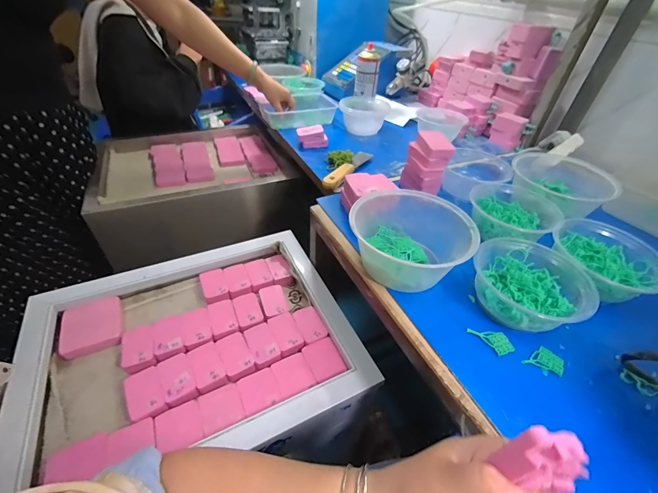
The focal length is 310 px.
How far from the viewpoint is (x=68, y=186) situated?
0.68m

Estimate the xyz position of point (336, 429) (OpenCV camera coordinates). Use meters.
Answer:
(0.014, 0.326, 0.544)

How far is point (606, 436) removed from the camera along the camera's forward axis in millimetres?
293

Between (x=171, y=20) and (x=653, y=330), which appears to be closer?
(x=653, y=330)

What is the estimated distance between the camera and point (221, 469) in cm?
25.3

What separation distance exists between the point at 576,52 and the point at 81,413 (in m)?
1.15

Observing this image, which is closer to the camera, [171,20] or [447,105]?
[171,20]

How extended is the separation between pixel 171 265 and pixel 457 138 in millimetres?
782

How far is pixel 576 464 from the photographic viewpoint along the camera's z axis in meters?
0.19

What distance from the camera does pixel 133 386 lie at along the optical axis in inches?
18.54

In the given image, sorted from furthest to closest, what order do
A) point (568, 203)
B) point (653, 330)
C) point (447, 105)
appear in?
point (447, 105), point (568, 203), point (653, 330)

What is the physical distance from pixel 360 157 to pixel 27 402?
710mm

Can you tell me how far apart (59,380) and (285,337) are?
1.175 ft

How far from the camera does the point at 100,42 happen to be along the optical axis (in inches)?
33.47

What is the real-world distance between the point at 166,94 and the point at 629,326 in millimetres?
1246

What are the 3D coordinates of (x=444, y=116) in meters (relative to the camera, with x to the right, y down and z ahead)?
(0.321, -0.363, 0.851)

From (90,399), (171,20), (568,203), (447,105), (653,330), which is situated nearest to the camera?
(653,330)

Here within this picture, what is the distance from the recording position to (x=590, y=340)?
374 millimetres

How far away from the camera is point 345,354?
1.702 feet

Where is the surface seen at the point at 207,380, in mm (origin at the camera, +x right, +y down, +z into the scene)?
(-190, 210, 481)

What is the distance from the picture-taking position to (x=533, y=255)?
0.42m

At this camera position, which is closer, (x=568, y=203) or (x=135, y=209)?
(x=568, y=203)

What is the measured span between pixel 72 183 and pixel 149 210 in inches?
6.57
